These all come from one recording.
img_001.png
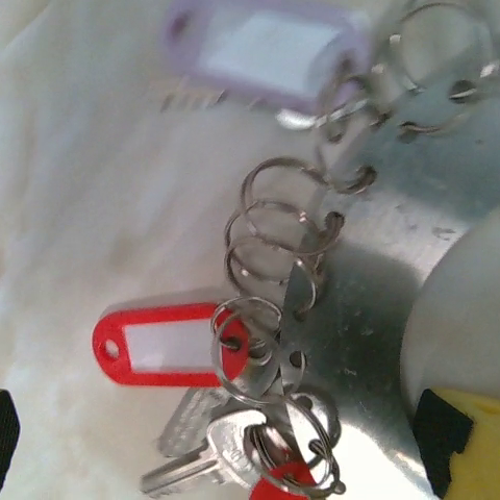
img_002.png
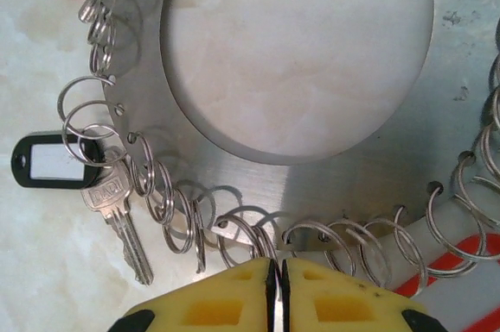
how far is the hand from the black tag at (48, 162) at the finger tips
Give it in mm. 109 mm
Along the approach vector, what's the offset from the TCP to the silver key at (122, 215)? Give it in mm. 37 mm
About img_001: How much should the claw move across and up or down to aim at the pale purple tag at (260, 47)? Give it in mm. right: 10 mm and up: 74 mm
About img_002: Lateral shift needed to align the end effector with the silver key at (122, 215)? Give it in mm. left: 60 mm
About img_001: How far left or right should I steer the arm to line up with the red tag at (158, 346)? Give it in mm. left: 17 mm
